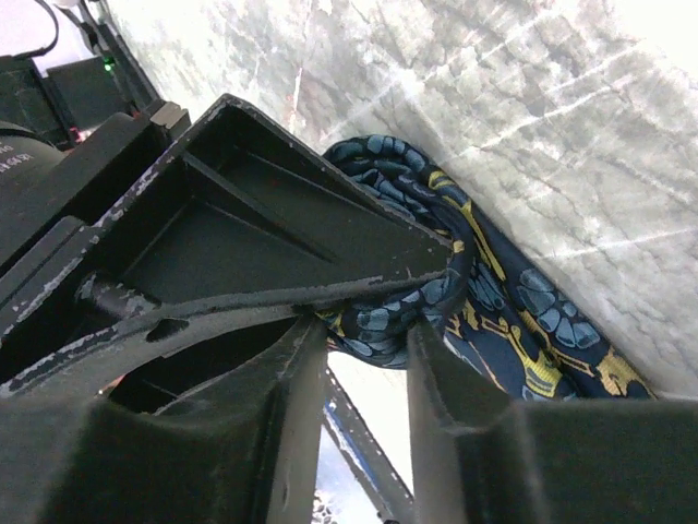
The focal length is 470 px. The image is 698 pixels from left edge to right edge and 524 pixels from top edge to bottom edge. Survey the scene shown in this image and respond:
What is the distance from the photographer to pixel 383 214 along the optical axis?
0.14m

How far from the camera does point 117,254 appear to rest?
0.12 m

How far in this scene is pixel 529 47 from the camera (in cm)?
10.2

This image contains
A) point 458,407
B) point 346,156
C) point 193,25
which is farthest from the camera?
point 193,25

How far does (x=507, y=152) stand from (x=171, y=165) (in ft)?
0.28

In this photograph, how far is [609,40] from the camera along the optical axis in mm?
87

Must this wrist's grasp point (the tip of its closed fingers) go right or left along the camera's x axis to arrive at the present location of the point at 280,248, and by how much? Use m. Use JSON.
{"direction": "left", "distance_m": 0.024}

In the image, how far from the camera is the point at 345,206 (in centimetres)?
13.8

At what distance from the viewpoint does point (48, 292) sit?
0.338 feet

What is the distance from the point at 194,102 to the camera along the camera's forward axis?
0.35m

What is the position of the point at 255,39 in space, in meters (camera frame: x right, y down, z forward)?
(-0.042, -0.101, 0.218)

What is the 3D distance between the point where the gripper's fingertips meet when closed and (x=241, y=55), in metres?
0.16

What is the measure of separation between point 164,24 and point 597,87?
317 millimetres

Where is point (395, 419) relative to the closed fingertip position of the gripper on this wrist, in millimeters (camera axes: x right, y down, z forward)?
(23, 81, 146)

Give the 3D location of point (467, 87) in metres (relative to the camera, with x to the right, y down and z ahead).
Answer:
(0.031, -0.046, 0.123)

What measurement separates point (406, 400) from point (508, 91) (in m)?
0.19

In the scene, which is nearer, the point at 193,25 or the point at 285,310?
the point at 285,310

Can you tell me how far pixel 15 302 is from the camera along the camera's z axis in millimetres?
102

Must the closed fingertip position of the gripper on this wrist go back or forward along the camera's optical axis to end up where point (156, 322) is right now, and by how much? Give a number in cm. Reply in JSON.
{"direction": "back", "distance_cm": 4.2}

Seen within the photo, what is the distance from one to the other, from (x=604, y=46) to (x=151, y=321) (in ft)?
0.36

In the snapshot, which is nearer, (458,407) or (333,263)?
(458,407)

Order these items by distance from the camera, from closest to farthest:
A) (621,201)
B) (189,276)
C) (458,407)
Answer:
(458,407), (621,201), (189,276)

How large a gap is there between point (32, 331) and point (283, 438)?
0.207ft

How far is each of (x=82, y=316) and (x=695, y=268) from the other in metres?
0.14

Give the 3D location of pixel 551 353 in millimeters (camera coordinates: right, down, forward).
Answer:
(58, 26, 132)

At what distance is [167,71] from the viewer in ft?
1.23

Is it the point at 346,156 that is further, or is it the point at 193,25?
the point at 193,25
